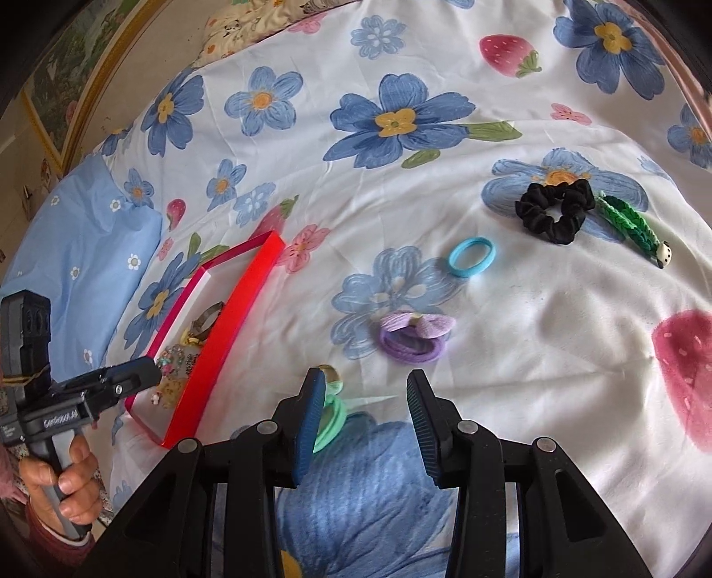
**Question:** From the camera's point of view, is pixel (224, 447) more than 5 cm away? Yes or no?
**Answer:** yes

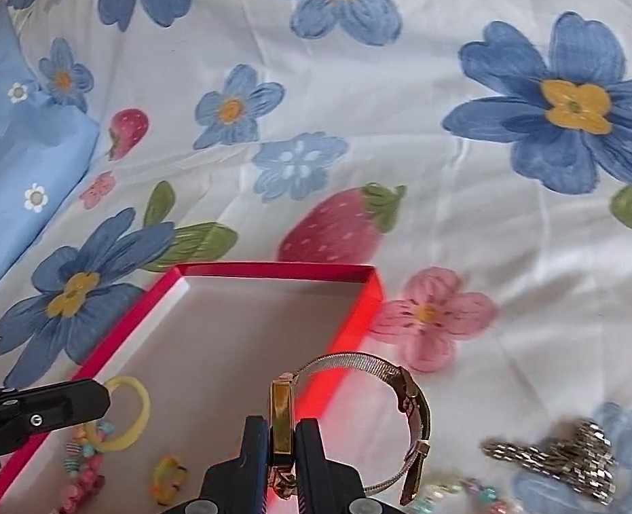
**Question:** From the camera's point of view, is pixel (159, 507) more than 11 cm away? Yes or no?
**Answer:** yes

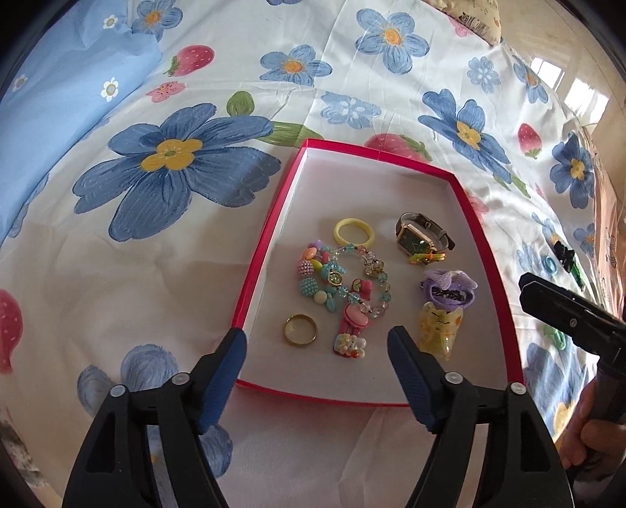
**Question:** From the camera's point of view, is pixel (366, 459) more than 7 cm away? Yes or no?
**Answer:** yes

